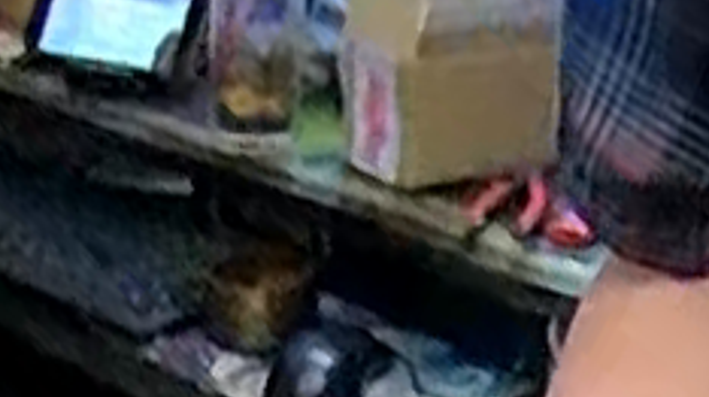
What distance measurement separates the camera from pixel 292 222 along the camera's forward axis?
4.225 ft

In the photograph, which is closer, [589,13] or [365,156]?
[589,13]

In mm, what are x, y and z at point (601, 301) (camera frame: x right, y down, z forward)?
(60, 25, 451)

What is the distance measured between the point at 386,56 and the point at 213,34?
0.21m

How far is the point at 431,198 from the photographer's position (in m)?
1.19

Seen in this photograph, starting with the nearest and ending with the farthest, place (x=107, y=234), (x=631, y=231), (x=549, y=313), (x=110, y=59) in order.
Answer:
(x=631, y=231)
(x=549, y=313)
(x=110, y=59)
(x=107, y=234)

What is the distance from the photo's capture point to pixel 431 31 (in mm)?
1193

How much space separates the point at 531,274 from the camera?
44.14 inches

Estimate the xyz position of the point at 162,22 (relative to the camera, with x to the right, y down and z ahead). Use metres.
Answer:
(-0.150, -0.137, 1.440)

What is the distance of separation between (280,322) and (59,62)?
1.083 ft

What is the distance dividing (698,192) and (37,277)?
4.161ft

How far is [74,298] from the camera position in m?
1.68

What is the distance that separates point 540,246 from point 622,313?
0.69 m

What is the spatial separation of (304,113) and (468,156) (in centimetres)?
14.9

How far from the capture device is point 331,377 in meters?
1.20

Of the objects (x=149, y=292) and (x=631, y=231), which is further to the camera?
(x=149, y=292)

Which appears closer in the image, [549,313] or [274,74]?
[549,313]

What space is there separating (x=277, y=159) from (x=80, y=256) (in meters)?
0.45

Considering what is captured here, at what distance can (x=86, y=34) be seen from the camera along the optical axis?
4.757 feet

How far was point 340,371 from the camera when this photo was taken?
3.935 ft

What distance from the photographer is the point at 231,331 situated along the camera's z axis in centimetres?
124.1

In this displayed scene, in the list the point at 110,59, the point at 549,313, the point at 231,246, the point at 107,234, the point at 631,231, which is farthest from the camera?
the point at 107,234

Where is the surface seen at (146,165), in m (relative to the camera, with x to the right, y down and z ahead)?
(-0.193, -0.031, 1.709)
